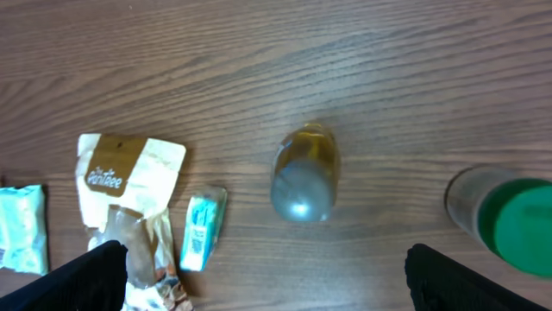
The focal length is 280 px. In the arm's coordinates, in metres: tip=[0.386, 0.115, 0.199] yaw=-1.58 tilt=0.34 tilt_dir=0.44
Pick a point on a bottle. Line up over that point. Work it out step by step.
Bottle: at (305, 169)
Going straight down, the gripper lands at: (285, 217)
Offset right in the image ≈ 0.009 m
Offset up in the image ≈ 0.021 m
Image right, in the arm's axes = (cos(yaw), sin(yaw)) = (cos(-1.58), sin(-1.58)) = (-0.009, -1.000)
Image up, in the arm's axes = (-sin(yaw), cos(yaw)) = (1.000, -0.009)
Move = offset right × image right + offset up × image up = 0.009 × (-0.009, -1.000) + 0.021 × (1.000, -0.009) = (0.021, -0.009) m
Goal = tip + move = (0.386, 0.115) + (0.021, -0.009) = (0.407, 0.106) m
Distance to move = √(0.021² + (-0.009)²) = 0.023 m
Lined up already (within 0.02 m)? 0.023 ≥ 0.02, so no
